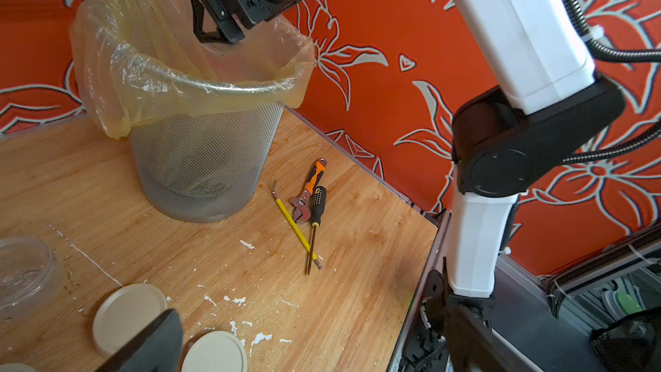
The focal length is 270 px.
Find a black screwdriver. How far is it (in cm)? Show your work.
Location: (319, 193)
Edges: (308, 274), (320, 186)
Size in the image = √((320 − 308)² + (274 − 186)²) = 89 px
True size ≈ 18.3 cm
Distance from the camera = focal length × true size / size in the image = 270 × 18.3 / 89 = 55.5 cm
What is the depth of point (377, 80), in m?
0.717
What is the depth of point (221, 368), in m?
0.350
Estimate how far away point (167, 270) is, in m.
0.414
